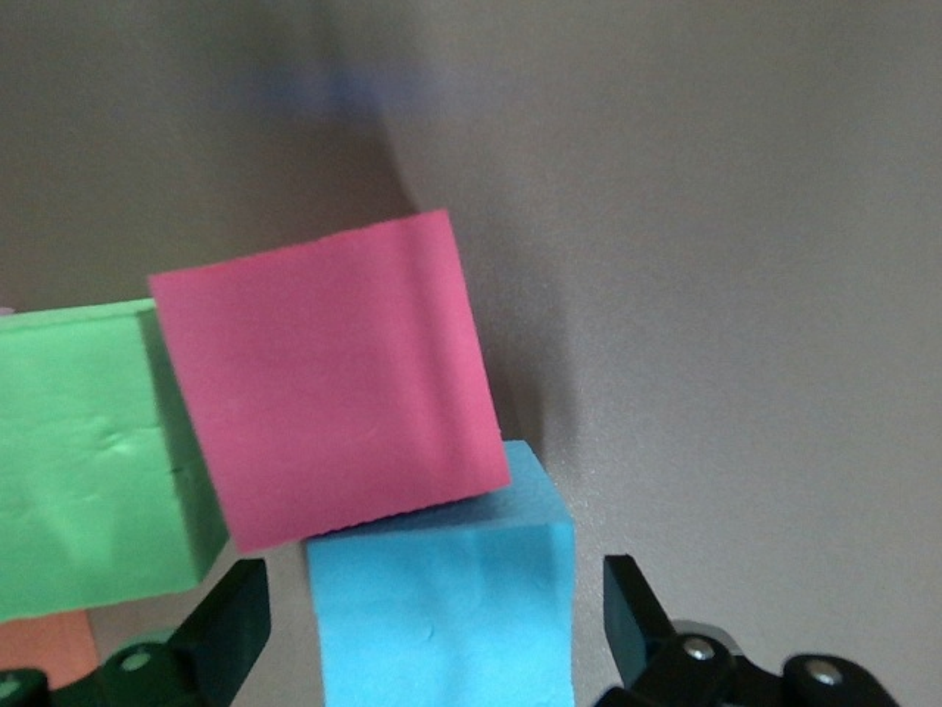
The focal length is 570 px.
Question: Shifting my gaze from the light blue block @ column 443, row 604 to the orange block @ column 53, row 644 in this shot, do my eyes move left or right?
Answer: left

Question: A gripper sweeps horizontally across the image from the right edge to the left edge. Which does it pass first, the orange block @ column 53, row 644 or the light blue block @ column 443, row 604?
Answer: the light blue block

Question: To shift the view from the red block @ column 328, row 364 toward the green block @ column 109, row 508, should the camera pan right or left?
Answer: left

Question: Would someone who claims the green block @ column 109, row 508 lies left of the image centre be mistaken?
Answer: no

